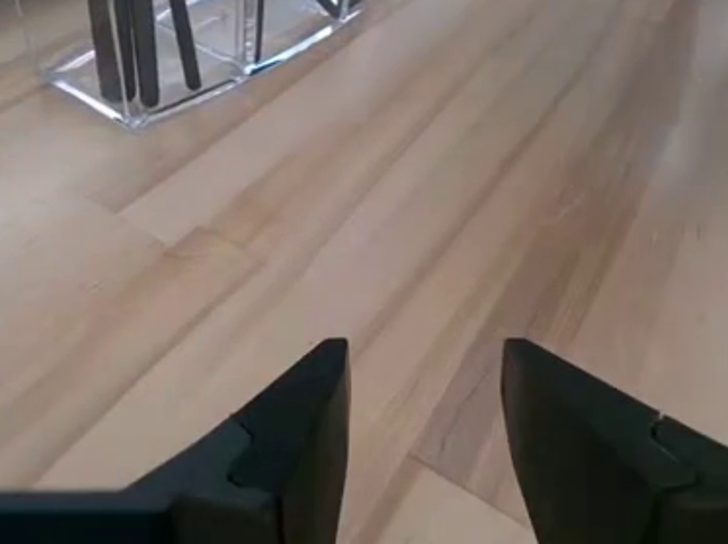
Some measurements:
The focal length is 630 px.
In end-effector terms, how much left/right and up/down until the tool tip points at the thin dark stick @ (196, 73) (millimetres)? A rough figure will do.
78 millimetres to the left, 41 millimetres up
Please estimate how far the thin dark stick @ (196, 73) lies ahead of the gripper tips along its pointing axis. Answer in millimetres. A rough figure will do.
around 155 millimetres
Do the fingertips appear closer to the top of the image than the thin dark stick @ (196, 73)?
no
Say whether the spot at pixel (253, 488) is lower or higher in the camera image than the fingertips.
lower
